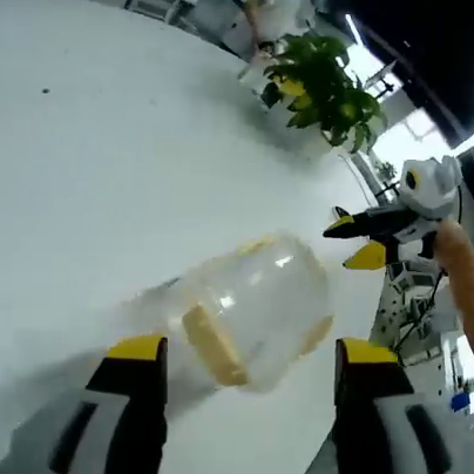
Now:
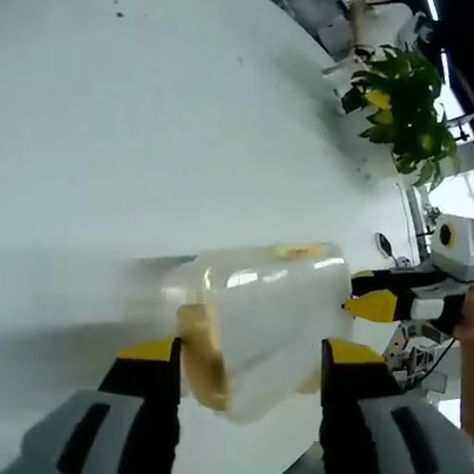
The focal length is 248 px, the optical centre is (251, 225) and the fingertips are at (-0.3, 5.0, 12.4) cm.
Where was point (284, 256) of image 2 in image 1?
[246, 252]
